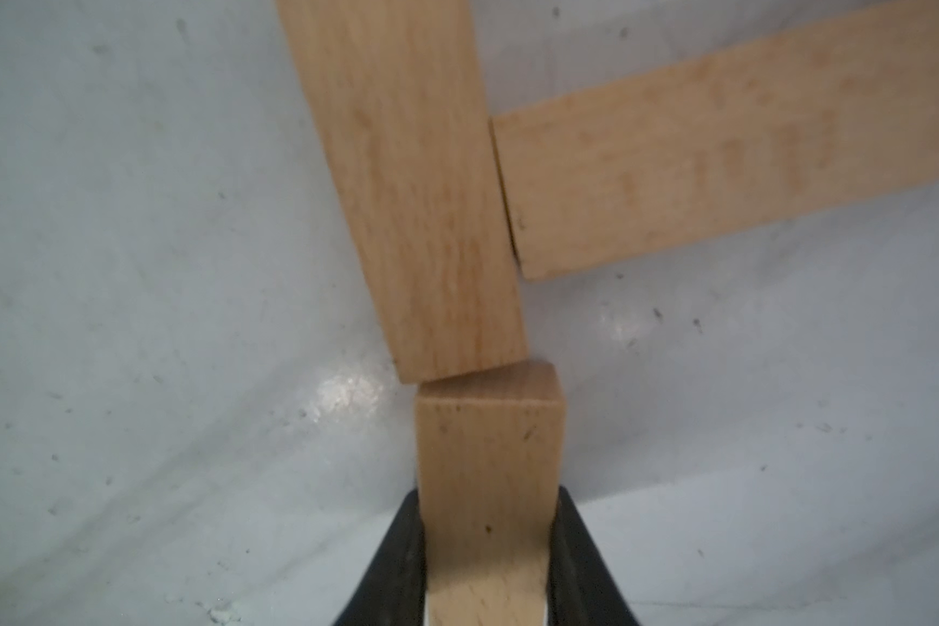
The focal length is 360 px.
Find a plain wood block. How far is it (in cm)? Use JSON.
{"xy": [380, 33], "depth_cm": 4.8}
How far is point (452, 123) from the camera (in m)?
0.051
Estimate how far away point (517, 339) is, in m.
0.063
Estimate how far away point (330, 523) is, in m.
0.098
